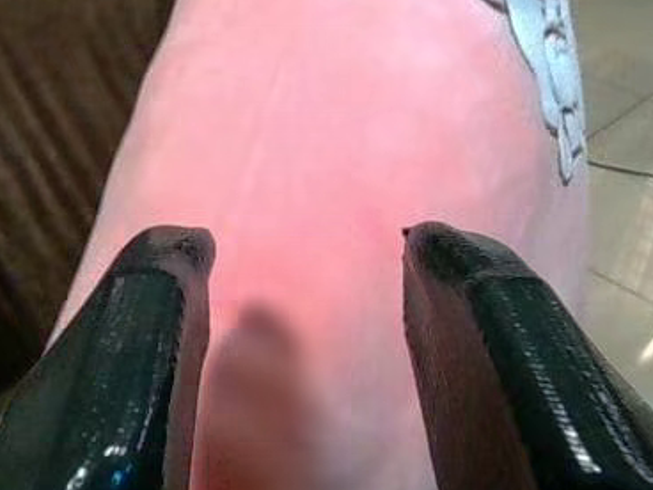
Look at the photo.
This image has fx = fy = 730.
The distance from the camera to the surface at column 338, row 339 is 14.7 centimeters.
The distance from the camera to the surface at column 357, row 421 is 14.1 centimeters.
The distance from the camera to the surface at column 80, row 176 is 67.3 centimeters.
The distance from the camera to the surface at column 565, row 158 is 24.1 centimeters.
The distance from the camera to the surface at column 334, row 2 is 19.4 centimeters.
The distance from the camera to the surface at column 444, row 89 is 19.1 centimeters.
